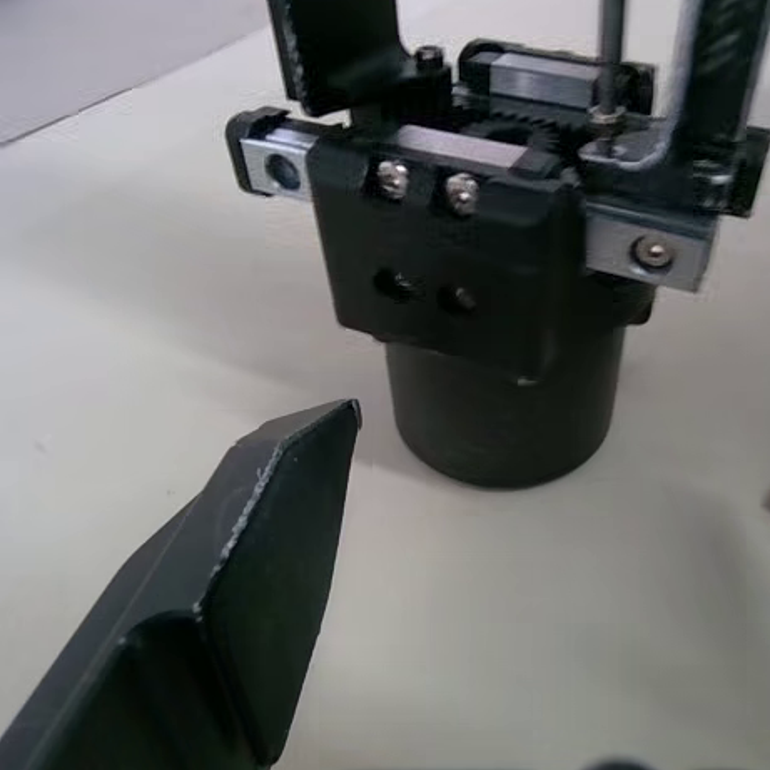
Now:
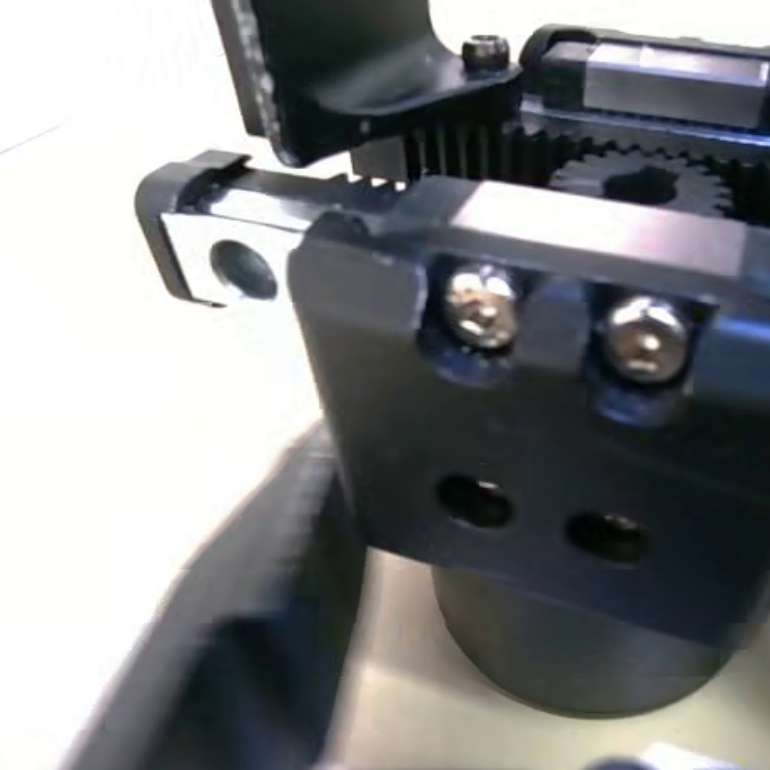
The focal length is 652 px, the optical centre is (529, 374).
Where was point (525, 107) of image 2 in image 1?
[455, 91]
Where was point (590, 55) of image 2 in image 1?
[495, 60]
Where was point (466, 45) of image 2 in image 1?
[418, 52]
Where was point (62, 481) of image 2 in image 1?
[134, 347]
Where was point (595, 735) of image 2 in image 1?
[490, 504]
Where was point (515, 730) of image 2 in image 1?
[438, 499]
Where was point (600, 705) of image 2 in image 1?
[494, 485]
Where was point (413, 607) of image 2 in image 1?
[377, 429]
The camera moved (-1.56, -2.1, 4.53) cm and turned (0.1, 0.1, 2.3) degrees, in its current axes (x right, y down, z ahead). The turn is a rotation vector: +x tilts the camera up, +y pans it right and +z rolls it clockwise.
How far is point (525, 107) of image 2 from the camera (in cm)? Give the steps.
Match in image 1: (455, 91)
Lens distortion: small
Without the rotation = (455, 91) rotated by (-0.1, -0.1, -2.3) degrees = (443, 96)
Parallax in x = 443 - 525 = -82 px
Pixels from centre = 443 - 529 = -86 px
Depth = (focal length · move right - pixels from centre · move ahead) / parallax = (652 · (-1.56) - (-86) · 4.53) / (-82) = (-1017.12 - (-389.58)) / (-82) = -627.54 / (-82) = 7.7 cm
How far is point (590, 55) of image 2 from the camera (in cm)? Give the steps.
Match in image 1: (495, 60)
Lens distortion: small
Without the rotation = (495, 60) rotated by (-0.1, -0.1, -2.3) degrees = (481, 63)
Parallax in x = 481 - 590 = -109 px
Pixels from centre = 481 - 529 = -48 px
Depth = (focal length · move right - pixels from centre · move ahead) / parallax = (652 · (-1.56) - (-48) · 4.53) / (-109) = (-1017.12 - (-217.44)) / (-109) = -799.68 / (-109) = 7.3 cm
